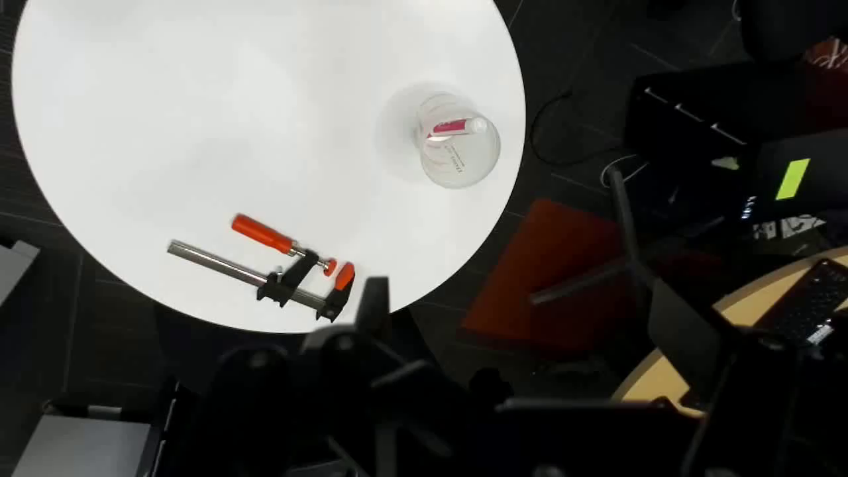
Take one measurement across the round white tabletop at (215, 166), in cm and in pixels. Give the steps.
Real size ≈ 60.4 cm
Edges: (30, 166), (519, 166)
Size in the image = 519 - 30 = 489 px
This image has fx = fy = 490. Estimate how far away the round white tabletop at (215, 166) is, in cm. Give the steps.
Distance = focal length × real size / size in the image = 490 × 60.4 / 489 = 60.5 cm
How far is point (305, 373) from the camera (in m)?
0.112
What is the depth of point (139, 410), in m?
1.729
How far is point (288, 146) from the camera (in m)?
0.612
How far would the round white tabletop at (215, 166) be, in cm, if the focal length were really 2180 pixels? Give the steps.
Distance = focal length × real size / size in the image = 2180 × 60.4 / 489 = 269.3 cm
